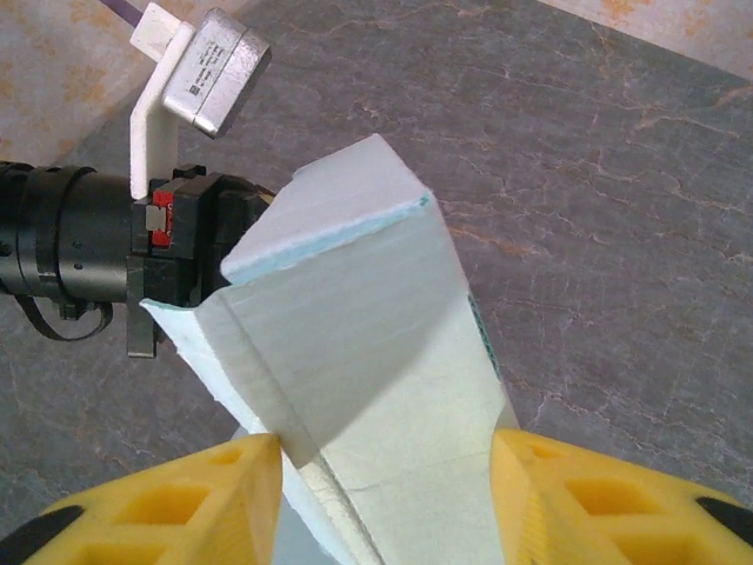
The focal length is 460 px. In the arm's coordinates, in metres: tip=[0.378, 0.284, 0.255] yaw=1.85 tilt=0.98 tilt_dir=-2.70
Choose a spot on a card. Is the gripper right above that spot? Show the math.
Card: pixel (388, 353)
Going straight down, the gripper lands at: (383, 451)
Gap right in the image ≈ 0.005 m
Gap up in the image ≈ 0.015 m
Image right, in the arm's axes = (cos(yaw), sin(yaw)) = (cos(1.85), sin(1.85)) = (-0.276, 0.961)
Image up, in the arm's axes = (-sin(yaw), cos(yaw)) = (-0.961, -0.276)
Move = gap right * image right + gap up * image up = 0.005 * (-0.276, 0.961) + 0.015 * (-0.961, -0.276) = (-0.016, 0.001) m
Goal = tip + move = (0.378, 0.284) + (-0.016, 0.001) = (0.362, 0.285) m
Length of the move = sqrt((-0.016)^2 + 0.001^2) = 0.016 m
Lined up (within 0.02 m)? 0.016 < 0.02, so yes
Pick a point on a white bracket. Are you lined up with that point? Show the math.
White bracket: pixel (154, 127)
Going straight down, the gripper lands at: (383, 451)
Gap right in the image ≈ -0.091 m
Gap up in the image ≈ 0.121 m
Image right, in the arm's axes = (cos(yaw), sin(yaw)) = (cos(1.85), sin(1.85)) = (-0.276, 0.961)
Image up, in the arm's axes = (-sin(yaw), cos(yaw)) = (-0.961, -0.276)
Move = gap right * image right + gap up * image up = -0.091 * (-0.276, 0.961) + 0.121 * (-0.961, -0.276) = (-0.091, -0.121) m
Goal = tip + move = (0.378, 0.284) + (-0.091, -0.121) = (0.287, 0.163) m
Length of the move = sqrt((-0.091)^2 + (-0.121)^2) = 0.151 m
Lined up (within 0.02 m)? 0.151 >= 0.02, so no
